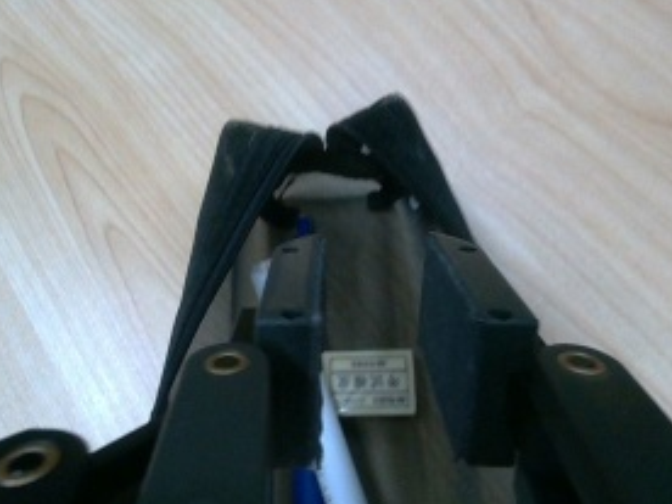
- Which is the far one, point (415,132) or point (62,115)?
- Point (62,115)
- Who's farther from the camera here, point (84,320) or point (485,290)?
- Point (84,320)
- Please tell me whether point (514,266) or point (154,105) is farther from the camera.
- Point (154,105)
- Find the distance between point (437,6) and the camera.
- Approximately 265 millimeters
